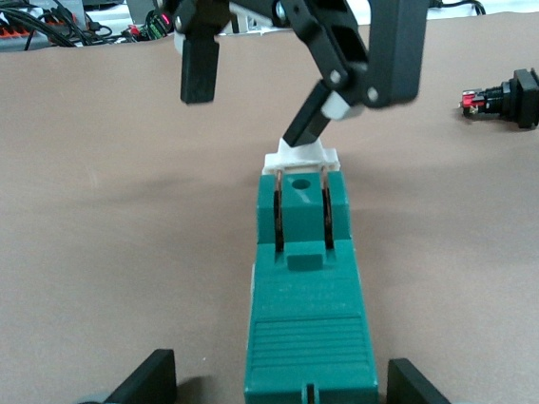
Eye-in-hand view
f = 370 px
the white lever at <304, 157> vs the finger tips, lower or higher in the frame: higher
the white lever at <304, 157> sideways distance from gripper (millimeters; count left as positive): -9
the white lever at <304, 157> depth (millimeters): 191
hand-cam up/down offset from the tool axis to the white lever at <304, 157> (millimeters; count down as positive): -98
